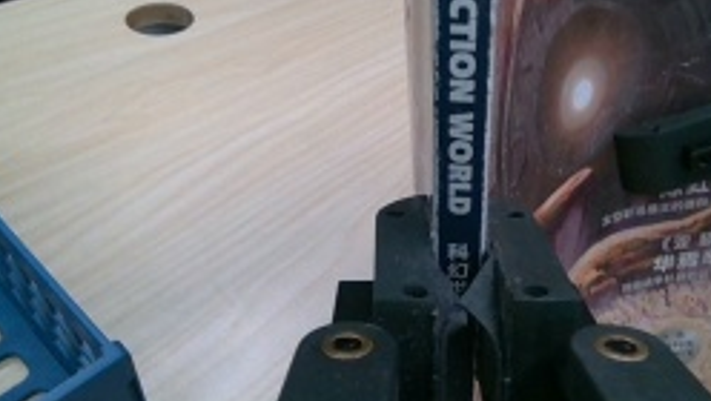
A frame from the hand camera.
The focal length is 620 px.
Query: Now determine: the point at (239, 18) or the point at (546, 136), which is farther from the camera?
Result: The point at (239, 18).
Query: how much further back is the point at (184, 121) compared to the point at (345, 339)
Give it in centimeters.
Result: 32.5 centimetres.
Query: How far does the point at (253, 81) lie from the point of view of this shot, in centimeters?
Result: 43.8 centimetres.
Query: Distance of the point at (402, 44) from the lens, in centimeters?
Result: 49.1 centimetres.
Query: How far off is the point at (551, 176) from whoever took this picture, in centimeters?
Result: 18.9 centimetres.
